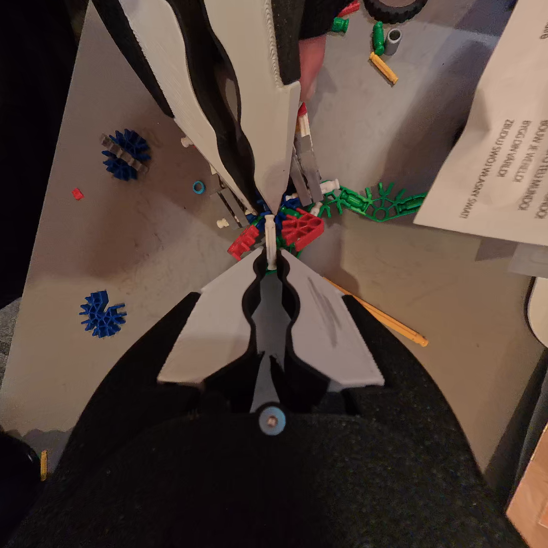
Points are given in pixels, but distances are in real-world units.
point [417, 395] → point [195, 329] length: 0.069 m
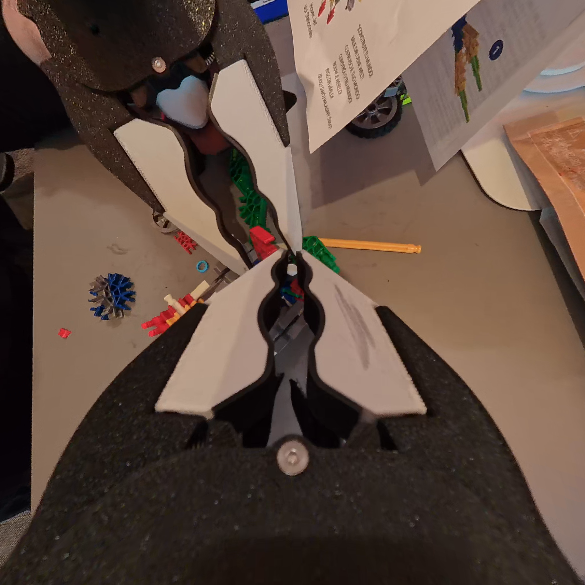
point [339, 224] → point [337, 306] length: 0.122 m
